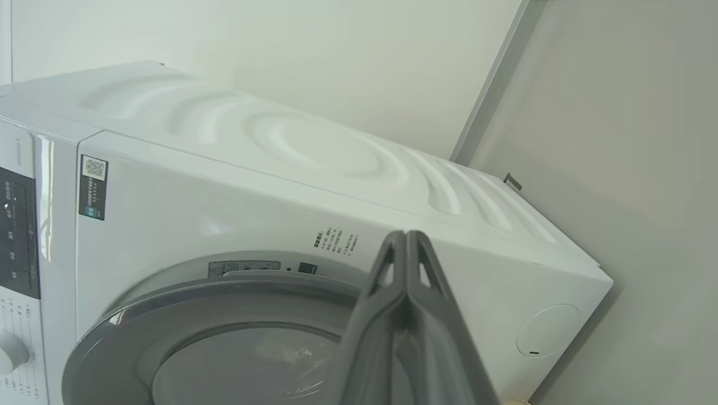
Measured in 3D, the distance from the spot at pixel (104, 385) to the spot at pixel (516, 204) is 72 cm.
Checking the spot at pixel (508, 78) against the spot at pixel (104, 385), the farther from the camera turns out to be the spot at pixel (508, 78).
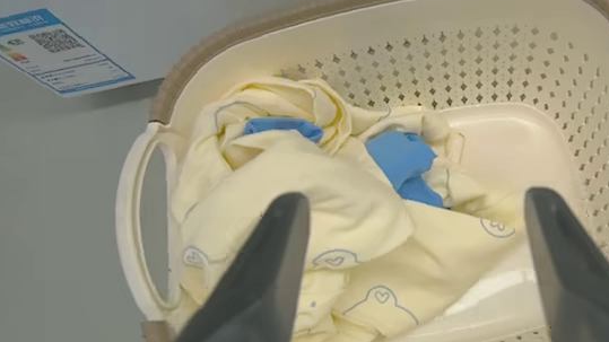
Measured in 3D, the distance from the spot at pixel (509, 245) to the spot at pixel (560, 24) is 15 cm.
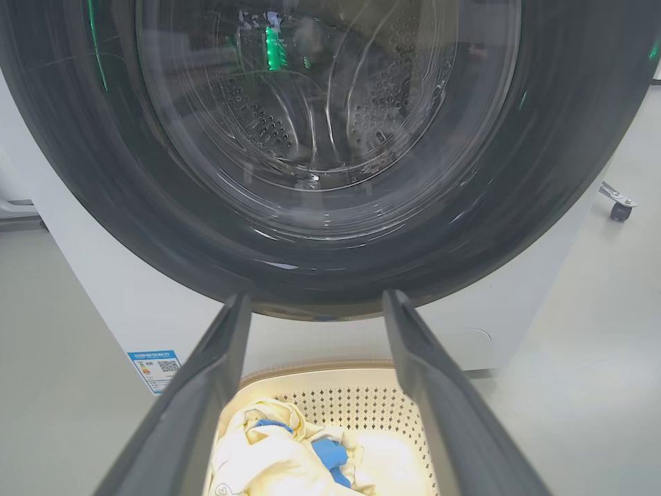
Measured in 3D, the distance from the washing machine door seen at (317, 138) to the spot at pixel (451, 256) is 19 cm.
